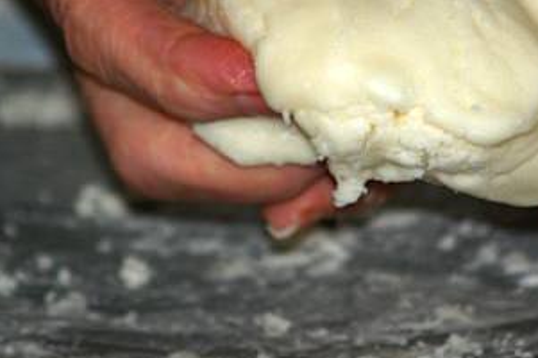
| the dough crumb at (99,203) length (centimeters) | 1.5 |
| the dough crumb at (99,203) camera depth (centimeters) | 68.1 |
